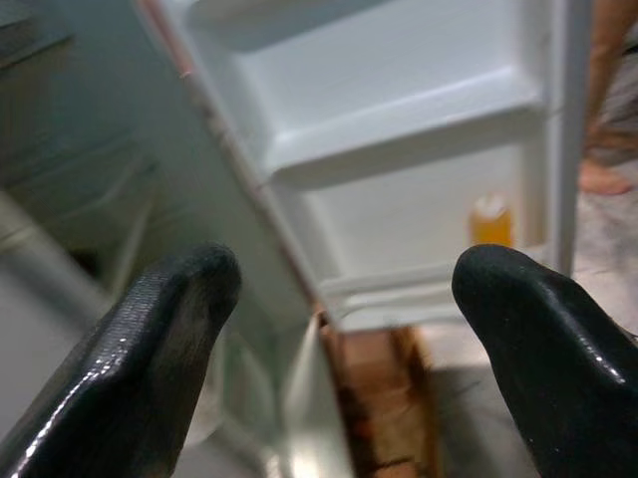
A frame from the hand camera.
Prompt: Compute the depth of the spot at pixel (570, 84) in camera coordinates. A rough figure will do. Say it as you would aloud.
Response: Thirty-seven centimetres.

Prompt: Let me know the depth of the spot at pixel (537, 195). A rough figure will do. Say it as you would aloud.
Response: Forty-eight centimetres.

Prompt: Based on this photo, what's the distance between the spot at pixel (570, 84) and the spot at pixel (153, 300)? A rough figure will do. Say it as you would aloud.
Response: Forty-two centimetres.

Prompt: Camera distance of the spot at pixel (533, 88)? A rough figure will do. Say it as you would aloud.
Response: Forty centimetres.

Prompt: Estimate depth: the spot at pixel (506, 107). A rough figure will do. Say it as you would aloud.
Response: Forty-one centimetres.

